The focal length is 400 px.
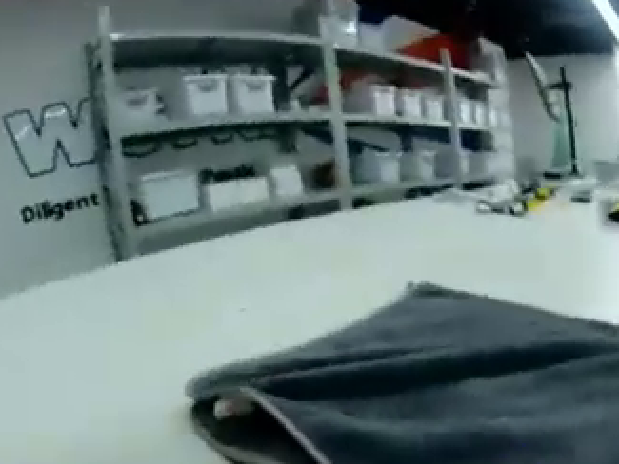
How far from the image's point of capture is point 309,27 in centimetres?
291.7

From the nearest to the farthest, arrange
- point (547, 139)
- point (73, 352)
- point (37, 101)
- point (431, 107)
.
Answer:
point (73, 352), point (37, 101), point (431, 107), point (547, 139)

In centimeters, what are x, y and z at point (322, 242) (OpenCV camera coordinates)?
(3.1, 2.4, 93.4)

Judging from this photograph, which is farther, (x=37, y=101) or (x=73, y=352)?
(x=37, y=101)

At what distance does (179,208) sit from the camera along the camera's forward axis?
241.8 cm

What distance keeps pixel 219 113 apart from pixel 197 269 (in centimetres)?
166.0

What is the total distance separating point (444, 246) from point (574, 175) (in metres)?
1.530

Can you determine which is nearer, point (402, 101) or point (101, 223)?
point (101, 223)

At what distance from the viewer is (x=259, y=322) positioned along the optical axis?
1.601ft

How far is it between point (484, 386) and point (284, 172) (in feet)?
8.796

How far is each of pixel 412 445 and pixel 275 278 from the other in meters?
0.474

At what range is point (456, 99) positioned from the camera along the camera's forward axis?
12.004 ft

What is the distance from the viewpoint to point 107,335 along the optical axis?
48.4cm

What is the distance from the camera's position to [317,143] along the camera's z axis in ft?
11.391

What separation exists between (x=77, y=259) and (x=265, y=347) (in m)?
2.392

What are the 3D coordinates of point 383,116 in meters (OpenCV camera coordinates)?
(0.592, -0.930, 3.118)

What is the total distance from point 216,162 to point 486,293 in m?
2.649

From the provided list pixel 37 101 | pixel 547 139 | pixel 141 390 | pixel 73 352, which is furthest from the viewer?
pixel 547 139

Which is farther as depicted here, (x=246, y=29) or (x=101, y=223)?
(x=246, y=29)

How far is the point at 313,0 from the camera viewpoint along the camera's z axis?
2829mm

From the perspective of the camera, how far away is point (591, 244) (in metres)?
0.762

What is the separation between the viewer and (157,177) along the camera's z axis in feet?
7.496

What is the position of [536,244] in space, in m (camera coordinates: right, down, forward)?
(0.489, 0.006, 0.780)
